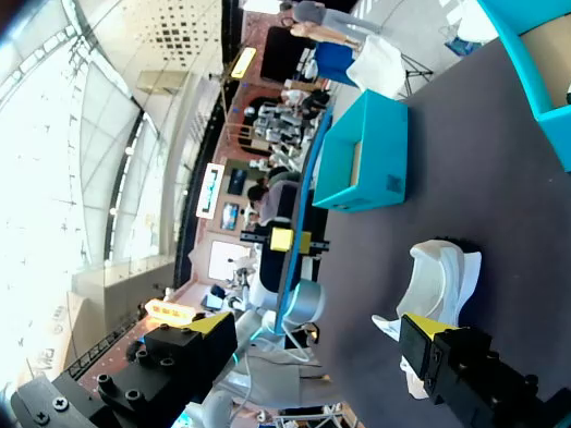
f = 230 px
Query: Find the depth of the spot at pixel x=449, y=135.
Result: 0.383 meters
Query: How far into the scene is the spot at pixel x=258, y=94, counting from the camera?
Result: 6.613 meters
Query: From the camera, how far is the spot at pixel x=435, y=342?
Result: 0.062 meters
Query: What's the as-the-crow-flies distance from the spot at pixel x=388, y=252 to the spot at pixel x=125, y=188?
Result: 6.546 meters
